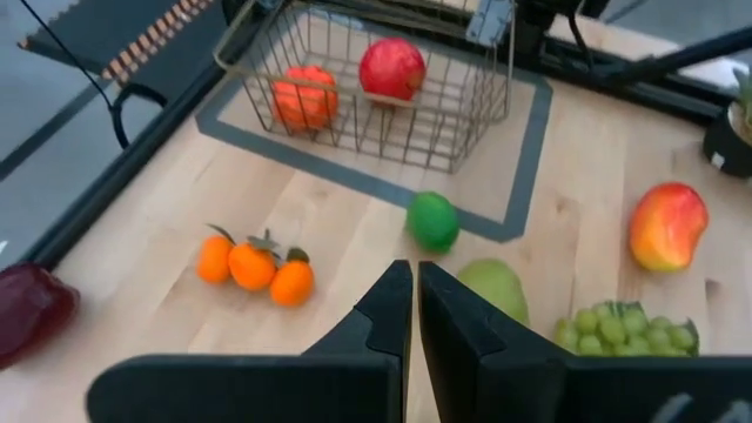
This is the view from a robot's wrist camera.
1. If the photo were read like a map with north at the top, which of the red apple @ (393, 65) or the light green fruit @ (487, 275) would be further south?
the light green fruit
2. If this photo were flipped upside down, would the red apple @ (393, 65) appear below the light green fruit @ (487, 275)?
yes
